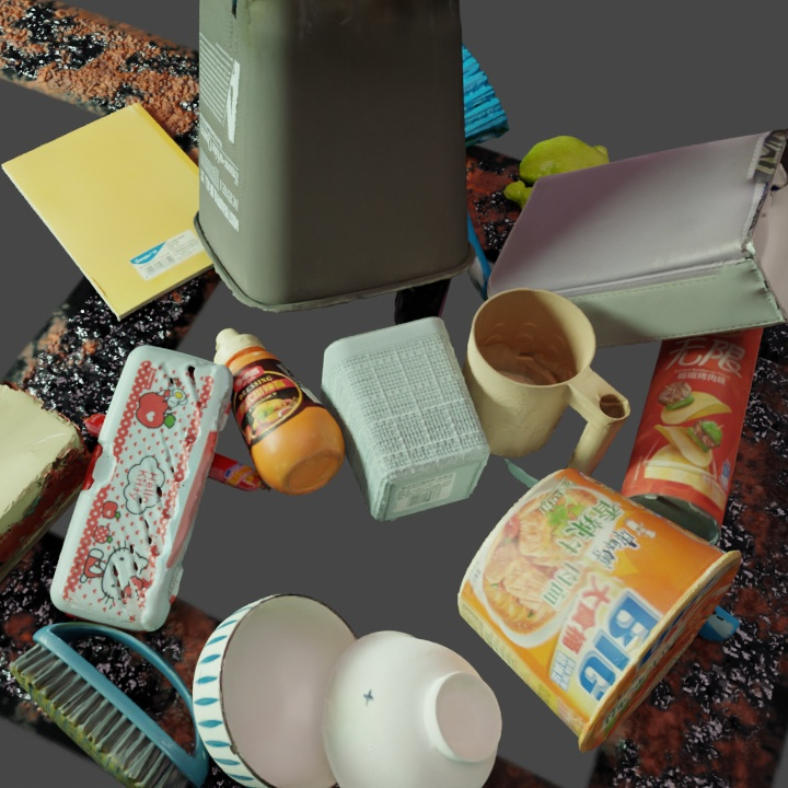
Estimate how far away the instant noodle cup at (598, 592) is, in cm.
62.1
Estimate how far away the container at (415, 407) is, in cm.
71.5
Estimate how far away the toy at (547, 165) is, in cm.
87.7
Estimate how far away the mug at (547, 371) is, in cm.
71.6
